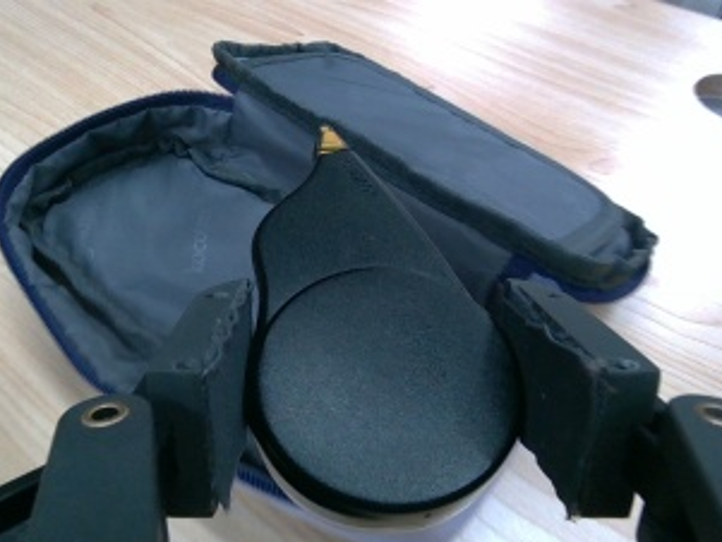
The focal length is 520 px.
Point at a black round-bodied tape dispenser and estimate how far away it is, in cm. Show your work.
Location: (372, 348)
Opposite edges: (256, 435), (458, 279)
Apparent span = √((458 - 256)² + (435 - 279)²) = 255 px
Physical span ≈ 4.6 cm
Depth = focal length · physical span / apparent span = 520 · 4.6 / 255 = 9.4 cm
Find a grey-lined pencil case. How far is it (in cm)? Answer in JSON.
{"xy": [125, 241], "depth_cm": 22.5}
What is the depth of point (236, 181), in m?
0.249
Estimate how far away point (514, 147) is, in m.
0.242
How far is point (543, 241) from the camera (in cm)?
17.8
